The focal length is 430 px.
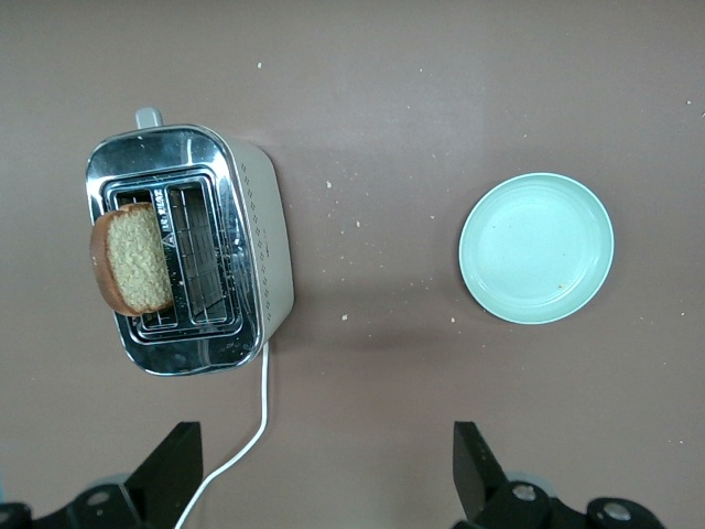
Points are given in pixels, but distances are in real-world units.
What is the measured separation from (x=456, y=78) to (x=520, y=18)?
10.4 centimetres

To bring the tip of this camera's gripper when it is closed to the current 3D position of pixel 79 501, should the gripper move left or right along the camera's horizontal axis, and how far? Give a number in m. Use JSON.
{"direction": "left", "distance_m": 0.057}

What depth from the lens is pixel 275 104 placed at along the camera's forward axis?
56.0 centimetres

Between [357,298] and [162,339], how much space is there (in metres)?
0.262

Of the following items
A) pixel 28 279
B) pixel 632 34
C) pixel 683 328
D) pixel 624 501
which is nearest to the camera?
pixel 624 501

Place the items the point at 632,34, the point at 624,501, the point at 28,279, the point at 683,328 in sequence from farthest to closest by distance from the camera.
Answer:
the point at 28,279 → the point at 683,328 → the point at 632,34 → the point at 624,501

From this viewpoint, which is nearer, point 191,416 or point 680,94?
point 680,94

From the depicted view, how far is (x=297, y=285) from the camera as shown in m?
0.601

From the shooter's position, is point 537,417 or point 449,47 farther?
point 537,417

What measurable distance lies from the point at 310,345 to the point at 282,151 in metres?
0.273

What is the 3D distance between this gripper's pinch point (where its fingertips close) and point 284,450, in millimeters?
537

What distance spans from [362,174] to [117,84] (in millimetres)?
350

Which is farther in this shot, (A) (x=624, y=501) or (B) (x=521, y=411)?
(B) (x=521, y=411)

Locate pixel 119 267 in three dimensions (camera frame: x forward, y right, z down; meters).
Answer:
(0.384, -0.214, -0.002)

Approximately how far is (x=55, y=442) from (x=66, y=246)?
31.7 cm

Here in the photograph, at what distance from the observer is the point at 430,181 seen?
1.858 ft

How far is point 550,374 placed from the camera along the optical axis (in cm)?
60.3

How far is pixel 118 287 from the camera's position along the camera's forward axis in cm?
38.1

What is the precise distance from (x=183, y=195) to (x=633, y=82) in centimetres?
55.5

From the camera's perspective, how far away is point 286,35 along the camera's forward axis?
1.785 ft

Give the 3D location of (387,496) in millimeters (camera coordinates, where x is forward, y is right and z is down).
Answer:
(652, 48, 349)

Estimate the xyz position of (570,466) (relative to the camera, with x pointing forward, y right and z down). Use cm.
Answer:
(62.7, 31.7, 29.2)

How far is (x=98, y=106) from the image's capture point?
1.877 feet

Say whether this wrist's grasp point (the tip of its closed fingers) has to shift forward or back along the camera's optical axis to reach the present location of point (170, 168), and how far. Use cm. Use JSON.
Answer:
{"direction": "forward", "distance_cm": 23.5}

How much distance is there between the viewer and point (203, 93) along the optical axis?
562mm

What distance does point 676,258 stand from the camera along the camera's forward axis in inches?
22.28

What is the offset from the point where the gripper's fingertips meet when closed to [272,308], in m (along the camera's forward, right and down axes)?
(0.307, -0.082, -0.020)
